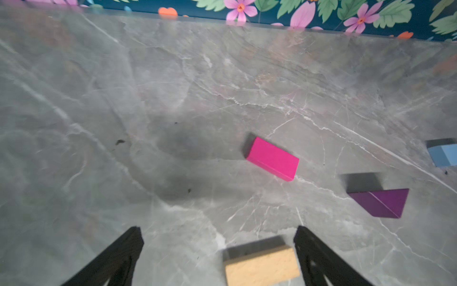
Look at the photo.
**Estimate how much forward motion is left before the fingertips draw even with the magenta block at (267, 156). Measure in centimeters.**
~10.9 cm

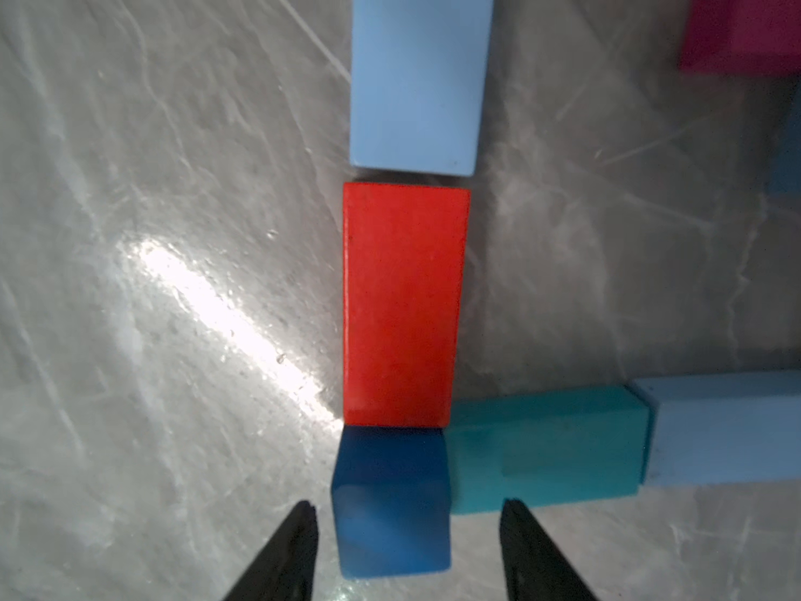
**Estimate how much forward motion is left before the fingertips draw even with the teal block at (545, 448). Measure in centimeters.**
~1.8 cm

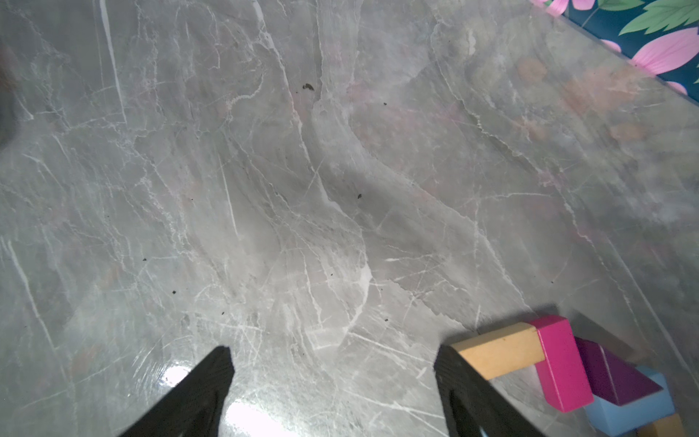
**Estimate how much forward motion is left before the fingertips draw even with the wooden block at (503, 351). Measure in centimeters.**
~6.4 cm

